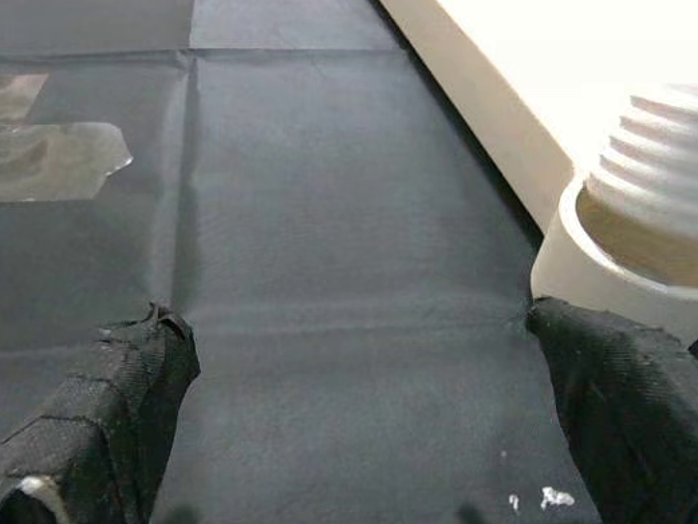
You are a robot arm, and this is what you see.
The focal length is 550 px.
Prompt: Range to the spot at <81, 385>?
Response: 7 cm.

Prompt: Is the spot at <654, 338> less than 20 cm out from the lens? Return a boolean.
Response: True

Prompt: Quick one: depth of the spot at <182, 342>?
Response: 9 cm.

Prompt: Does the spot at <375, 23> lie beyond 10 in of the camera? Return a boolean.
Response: True

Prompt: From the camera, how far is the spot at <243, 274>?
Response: 20 cm.

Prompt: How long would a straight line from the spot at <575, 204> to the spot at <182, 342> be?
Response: 13 cm.

